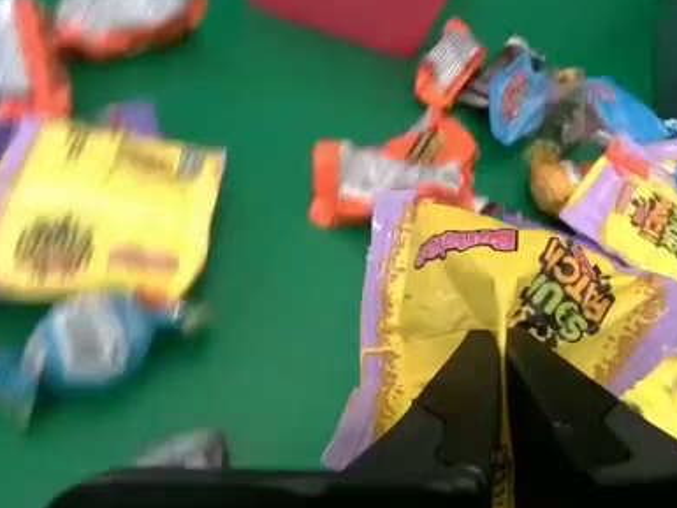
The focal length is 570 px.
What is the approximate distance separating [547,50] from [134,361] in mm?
358

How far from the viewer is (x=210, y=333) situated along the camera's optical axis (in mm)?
229

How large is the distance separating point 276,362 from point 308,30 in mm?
219

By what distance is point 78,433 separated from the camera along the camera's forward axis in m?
0.201

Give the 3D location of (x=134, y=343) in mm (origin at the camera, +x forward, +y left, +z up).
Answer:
(197, 65, -29)

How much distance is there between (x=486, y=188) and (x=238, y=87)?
14.3cm

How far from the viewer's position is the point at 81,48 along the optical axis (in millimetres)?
293

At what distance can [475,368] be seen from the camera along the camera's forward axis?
8.2cm

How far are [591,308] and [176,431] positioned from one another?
15.4 centimetres

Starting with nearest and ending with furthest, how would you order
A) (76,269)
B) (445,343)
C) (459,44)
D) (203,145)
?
(445,343) < (76,269) < (203,145) < (459,44)

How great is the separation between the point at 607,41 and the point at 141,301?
1.361 feet

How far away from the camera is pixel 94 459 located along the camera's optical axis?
0.197 metres

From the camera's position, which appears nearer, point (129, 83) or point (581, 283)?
point (581, 283)

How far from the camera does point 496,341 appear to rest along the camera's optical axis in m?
0.094

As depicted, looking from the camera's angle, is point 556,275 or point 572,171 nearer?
point 556,275

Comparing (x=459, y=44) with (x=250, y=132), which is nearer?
(x=250, y=132)

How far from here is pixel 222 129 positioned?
293 mm

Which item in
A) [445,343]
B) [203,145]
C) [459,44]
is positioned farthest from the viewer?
[459,44]

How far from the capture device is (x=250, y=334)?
232 millimetres

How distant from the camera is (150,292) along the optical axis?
218mm

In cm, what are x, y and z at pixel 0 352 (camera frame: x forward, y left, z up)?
(21.1, 11.3, -3.4)

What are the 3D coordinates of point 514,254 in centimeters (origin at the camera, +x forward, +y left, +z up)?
(10.6, -3.4, 0.0)

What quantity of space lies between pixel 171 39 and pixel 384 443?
0.990 feet
